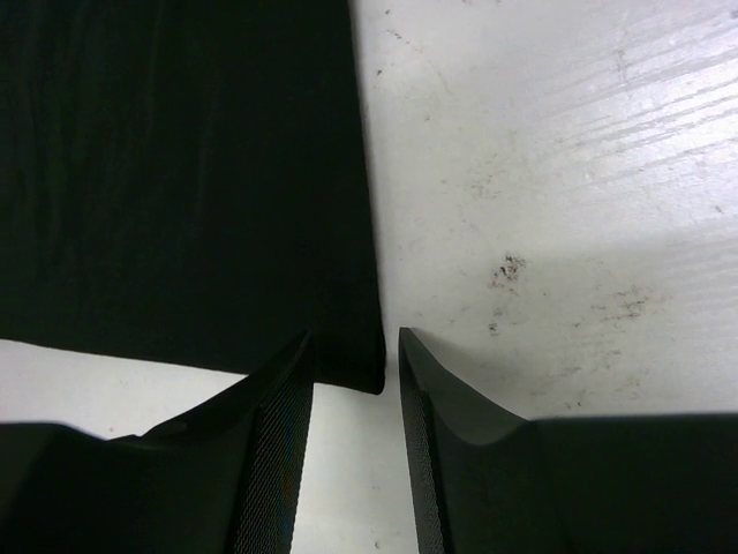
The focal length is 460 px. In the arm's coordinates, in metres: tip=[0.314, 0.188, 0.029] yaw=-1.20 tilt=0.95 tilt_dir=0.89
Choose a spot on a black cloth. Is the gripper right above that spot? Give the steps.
Black cloth: at (186, 224)
Going straight down, the gripper lands at: (373, 334)
Offset right in the picture ~ -0.099 m
Offset up in the picture ~ 0.041 m
Picture right, in the arm's axes = (cos(yaw), sin(yaw)) = (cos(-1.20), sin(-1.20)) = (0.362, -0.932)
Picture up, in the arm's axes = (-sin(yaw), cos(yaw)) = (0.932, 0.362)
Move = offset right * picture right + offset up * picture up = -0.099 * (0.362, -0.932) + 0.041 * (0.932, 0.362) = (0.002, 0.107) m
Target = tip + move = (0.314, 0.188) + (0.002, 0.107) = (0.316, 0.295) m
Length of the move = sqrt(0.002**2 + 0.107**2) = 0.107 m
Lined up (within 0.02 m)? 0.107 >= 0.02, so no
